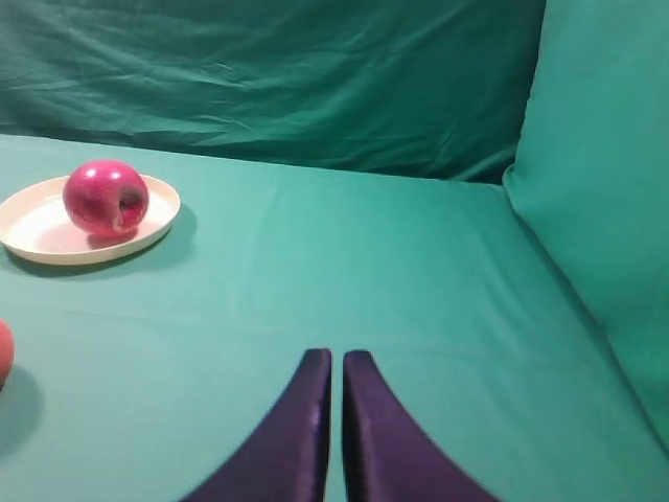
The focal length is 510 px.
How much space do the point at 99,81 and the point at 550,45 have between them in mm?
606

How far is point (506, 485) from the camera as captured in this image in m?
0.34

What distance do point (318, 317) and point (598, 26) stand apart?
38.5 centimetres

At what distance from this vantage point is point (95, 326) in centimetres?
44.1

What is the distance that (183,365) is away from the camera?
41.0 cm

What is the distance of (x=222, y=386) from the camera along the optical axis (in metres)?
0.40

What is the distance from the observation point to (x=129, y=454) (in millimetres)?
343

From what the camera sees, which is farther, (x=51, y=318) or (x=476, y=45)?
(x=476, y=45)

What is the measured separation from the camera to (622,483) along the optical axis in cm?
34.7

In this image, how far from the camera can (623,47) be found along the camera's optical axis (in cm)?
45.3

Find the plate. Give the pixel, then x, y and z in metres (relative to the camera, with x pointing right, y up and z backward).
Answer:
(41, 232), at (-0.307, 0.010, -0.547)

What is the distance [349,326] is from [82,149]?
51.2cm

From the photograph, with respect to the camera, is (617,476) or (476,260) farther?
(476,260)

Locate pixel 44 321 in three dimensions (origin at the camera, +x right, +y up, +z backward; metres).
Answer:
(-0.246, -0.067, -0.443)

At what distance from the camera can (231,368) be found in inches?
16.15

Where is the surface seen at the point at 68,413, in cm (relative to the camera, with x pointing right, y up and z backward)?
(-18.7, -12.1, -36.7)

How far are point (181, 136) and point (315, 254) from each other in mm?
356
